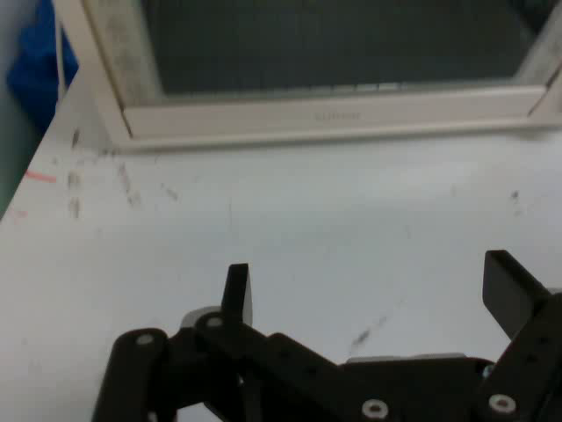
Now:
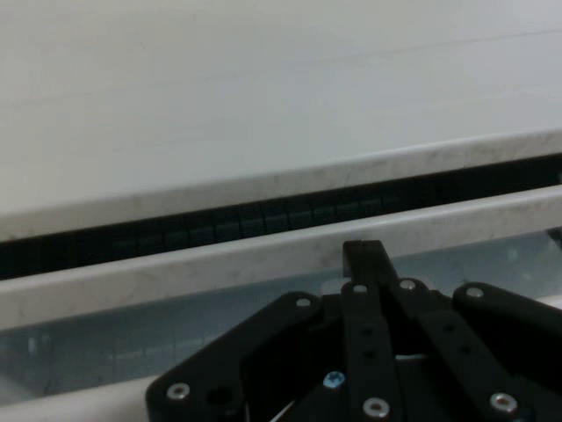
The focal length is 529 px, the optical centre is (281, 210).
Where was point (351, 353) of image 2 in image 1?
on the gripper
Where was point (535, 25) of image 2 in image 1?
out of view
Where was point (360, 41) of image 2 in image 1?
out of view
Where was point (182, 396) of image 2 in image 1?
on the gripper
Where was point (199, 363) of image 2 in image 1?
on the gripper
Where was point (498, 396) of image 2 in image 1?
on the gripper
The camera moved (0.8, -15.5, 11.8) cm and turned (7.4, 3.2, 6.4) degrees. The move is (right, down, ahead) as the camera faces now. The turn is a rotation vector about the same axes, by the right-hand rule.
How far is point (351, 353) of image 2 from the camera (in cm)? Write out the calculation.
Match in image 1: it moves with the camera, so can't triangulate
Estimated depth ≈ 11.1 cm
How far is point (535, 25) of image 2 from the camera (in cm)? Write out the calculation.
Match in image 1: out of view, so can't triangulate
Estimated depth ≈ 24.7 cm
